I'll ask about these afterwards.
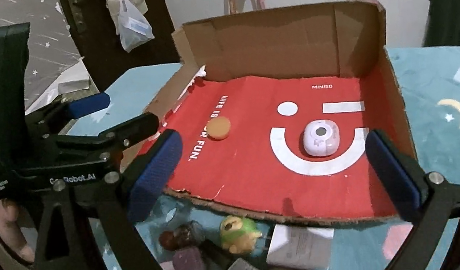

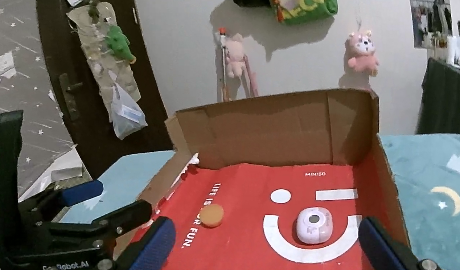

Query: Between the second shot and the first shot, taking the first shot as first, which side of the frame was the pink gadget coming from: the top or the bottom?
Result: the top
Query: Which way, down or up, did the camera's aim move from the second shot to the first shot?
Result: down
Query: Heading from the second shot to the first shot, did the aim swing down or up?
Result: down
